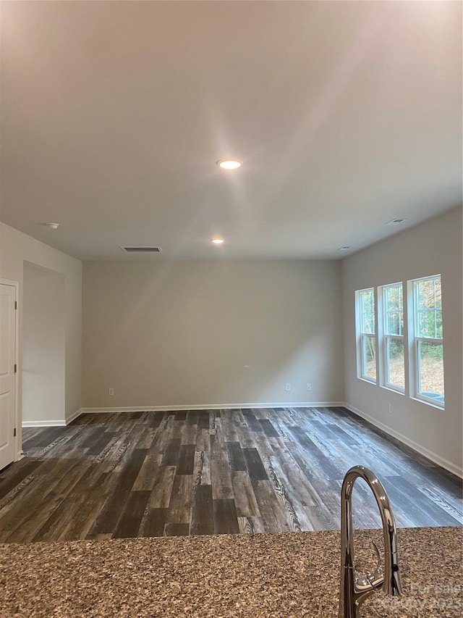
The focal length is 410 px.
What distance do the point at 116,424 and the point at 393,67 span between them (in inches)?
230

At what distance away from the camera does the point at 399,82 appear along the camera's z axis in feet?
5.94

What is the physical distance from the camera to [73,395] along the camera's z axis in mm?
6629

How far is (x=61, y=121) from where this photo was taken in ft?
6.98

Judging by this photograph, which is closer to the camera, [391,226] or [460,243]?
[460,243]

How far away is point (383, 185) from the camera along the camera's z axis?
3.26 metres

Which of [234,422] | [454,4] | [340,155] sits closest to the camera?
[454,4]

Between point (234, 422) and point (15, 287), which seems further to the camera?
point (234, 422)

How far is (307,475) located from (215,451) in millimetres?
1244

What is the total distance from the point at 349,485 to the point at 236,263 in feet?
21.6

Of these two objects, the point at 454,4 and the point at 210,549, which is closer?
the point at 210,549

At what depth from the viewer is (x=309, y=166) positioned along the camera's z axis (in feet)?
9.23

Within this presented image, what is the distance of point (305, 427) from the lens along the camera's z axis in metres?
5.88

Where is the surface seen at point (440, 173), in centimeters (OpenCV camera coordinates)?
(154, -99, 300)

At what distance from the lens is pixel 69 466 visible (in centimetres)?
442

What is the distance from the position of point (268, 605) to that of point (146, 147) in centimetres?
233

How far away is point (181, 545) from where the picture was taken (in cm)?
114

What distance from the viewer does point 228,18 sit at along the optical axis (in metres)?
1.38

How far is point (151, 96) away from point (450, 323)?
3.60 m

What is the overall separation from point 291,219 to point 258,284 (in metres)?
3.02

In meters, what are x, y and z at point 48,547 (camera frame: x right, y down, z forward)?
(-0.51, 0.67, 1.14)

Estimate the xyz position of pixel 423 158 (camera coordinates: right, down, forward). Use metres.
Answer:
(1.27, -0.99, 2.70)

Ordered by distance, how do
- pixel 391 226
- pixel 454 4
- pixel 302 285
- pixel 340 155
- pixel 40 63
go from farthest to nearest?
pixel 302 285 > pixel 391 226 > pixel 340 155 > pixel 40 63 > pixel 454 4
